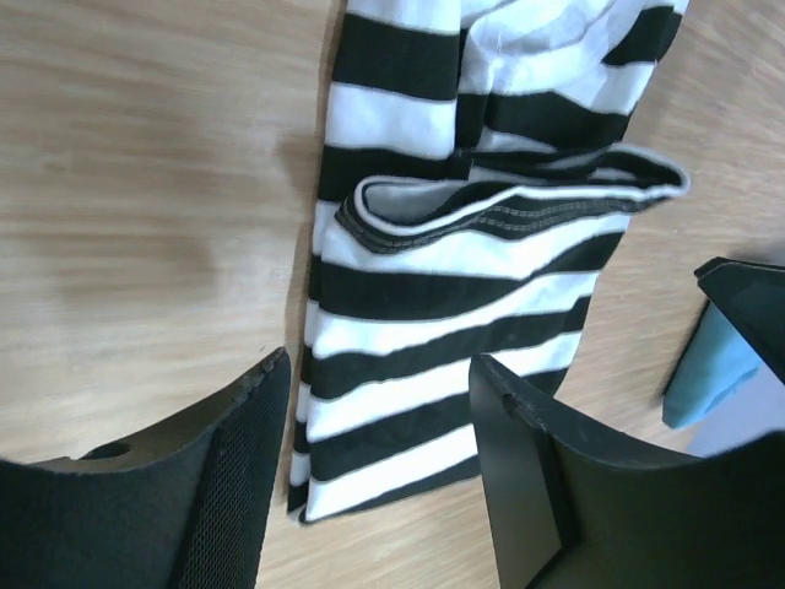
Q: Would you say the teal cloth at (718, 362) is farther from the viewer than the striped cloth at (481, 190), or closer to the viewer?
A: farther
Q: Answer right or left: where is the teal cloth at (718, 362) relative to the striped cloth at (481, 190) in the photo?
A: right
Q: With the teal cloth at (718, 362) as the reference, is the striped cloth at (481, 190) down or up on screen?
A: up
